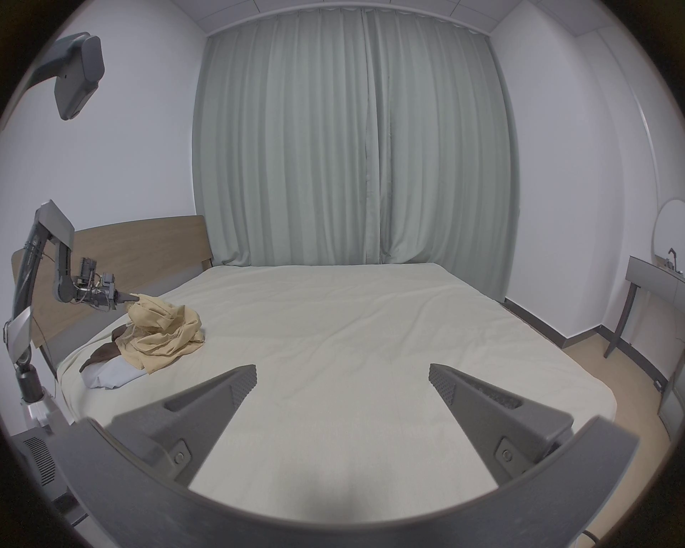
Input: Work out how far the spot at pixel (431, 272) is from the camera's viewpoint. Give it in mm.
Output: Roughly 1223 millimeters.
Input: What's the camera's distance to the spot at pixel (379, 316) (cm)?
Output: Close to 69.3 centimeters.
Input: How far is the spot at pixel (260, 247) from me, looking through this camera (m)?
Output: The depth is 1.497 meters.
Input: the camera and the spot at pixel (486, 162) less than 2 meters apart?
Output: Yes
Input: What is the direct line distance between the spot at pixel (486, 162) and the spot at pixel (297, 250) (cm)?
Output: I'd say 175.3 centimeters.
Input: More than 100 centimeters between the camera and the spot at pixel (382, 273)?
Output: Yes
